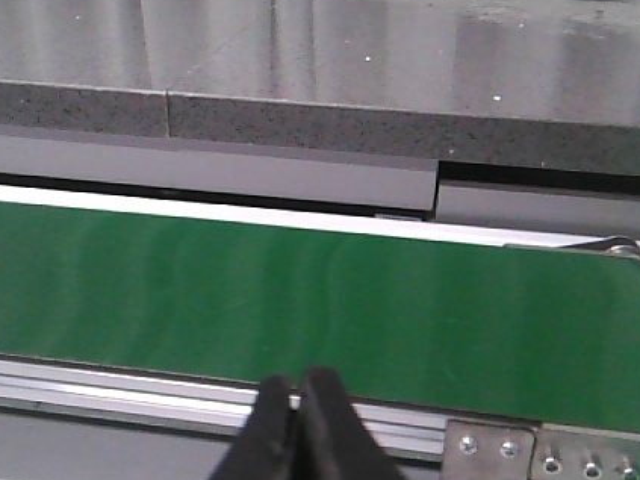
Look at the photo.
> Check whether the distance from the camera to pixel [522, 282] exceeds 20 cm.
Yes
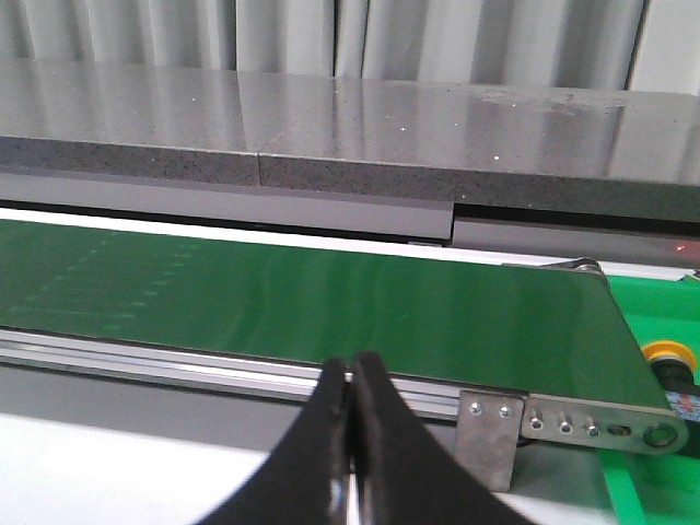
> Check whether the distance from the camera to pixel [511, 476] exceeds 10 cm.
Yes
